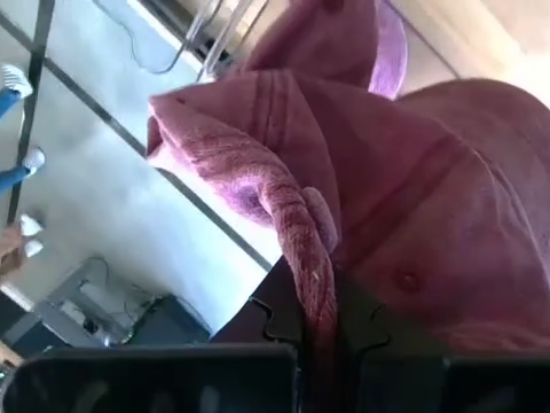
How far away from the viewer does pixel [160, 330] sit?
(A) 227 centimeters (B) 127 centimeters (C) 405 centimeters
A
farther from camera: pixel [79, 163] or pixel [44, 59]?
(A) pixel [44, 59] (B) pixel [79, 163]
B
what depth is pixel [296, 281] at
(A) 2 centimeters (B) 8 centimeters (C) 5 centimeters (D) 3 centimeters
B
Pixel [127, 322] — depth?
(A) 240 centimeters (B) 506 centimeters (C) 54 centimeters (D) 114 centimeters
A
